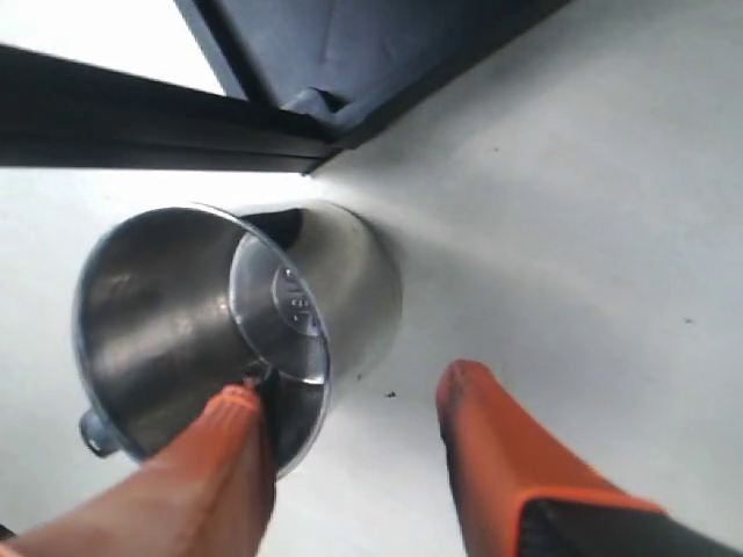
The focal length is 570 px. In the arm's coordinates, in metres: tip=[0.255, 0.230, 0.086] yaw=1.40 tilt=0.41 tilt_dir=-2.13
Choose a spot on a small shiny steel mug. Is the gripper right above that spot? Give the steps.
Small shiny steel mug: at (200, 298)
Spot straight below the gripper: (463, 293)
Gap right in the image ≈ -0.088 m
Gap up in the image ≈ -0.003 m
Image right, in the arm's axes = (cos(yaw), sin(yaw)) = (cos(1.40), sin(1.40)) = (0.170, 0.985)
Image up, in the arm's axes = (-sin(yaw), cos(yaw)) = (-0.985, 0.170)
Move = gap right × image right + gap up × image up = -0.088 × (0.170, 0.985) + (-0.003) × (-0.985, 0.170) = (-0.012, -0.087) m
New position = tip + move = (0.255, 0.230) + (-0.012, -0.087) = (0.243, 0.143) m
Length of the move = √((-0.012)² + (-0.087)²) = 0.088 m
Lined up (within 0.02 m)? 0.088 ≥ 0.02, so no
